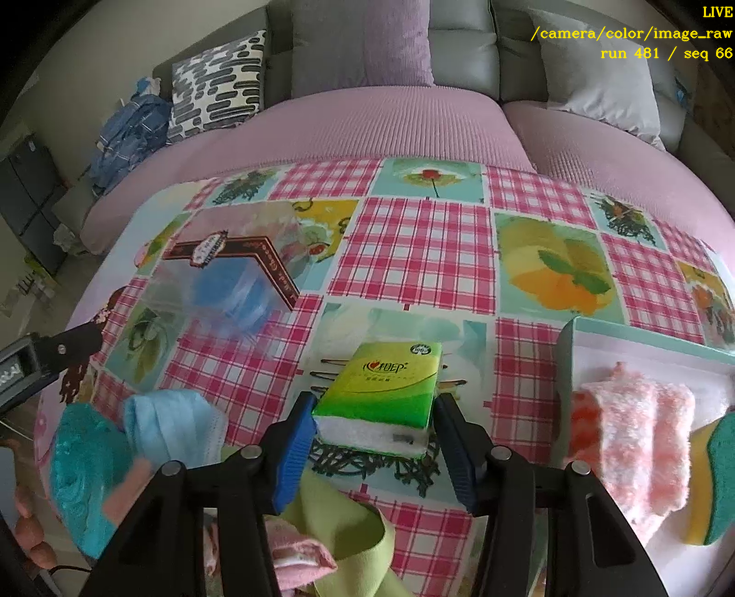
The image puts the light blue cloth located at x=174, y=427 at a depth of 11.6 centimetres.
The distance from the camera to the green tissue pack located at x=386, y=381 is 11.7 centimetres.
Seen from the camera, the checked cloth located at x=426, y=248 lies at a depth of 21.8 centimetres.
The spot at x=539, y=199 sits 23.7 centimetres from the camera.
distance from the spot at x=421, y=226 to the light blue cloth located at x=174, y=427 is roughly 23.5 centimetres
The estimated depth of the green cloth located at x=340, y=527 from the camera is 11.4 centimetres.
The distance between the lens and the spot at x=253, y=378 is 18.1 centimetres.
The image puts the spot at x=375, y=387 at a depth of 11.4 centimetres.
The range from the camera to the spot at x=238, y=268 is 15.4 centimetres.
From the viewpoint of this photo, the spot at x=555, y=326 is 16.7 centimetres away.
